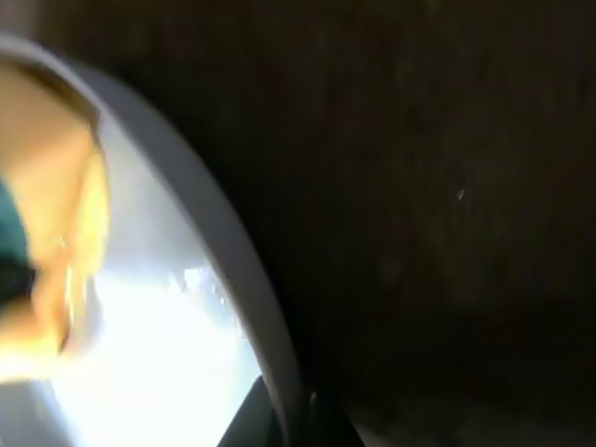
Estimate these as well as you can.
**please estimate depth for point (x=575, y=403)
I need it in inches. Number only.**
2.6

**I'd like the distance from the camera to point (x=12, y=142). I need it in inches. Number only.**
4.5

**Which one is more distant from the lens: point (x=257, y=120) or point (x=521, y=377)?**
point (x=257, y=120)

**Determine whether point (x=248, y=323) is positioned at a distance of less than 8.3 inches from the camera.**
Yes

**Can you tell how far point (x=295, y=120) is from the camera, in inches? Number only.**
3.4

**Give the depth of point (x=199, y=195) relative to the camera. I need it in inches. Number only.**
3.9

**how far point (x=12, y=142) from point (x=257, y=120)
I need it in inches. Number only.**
2.6

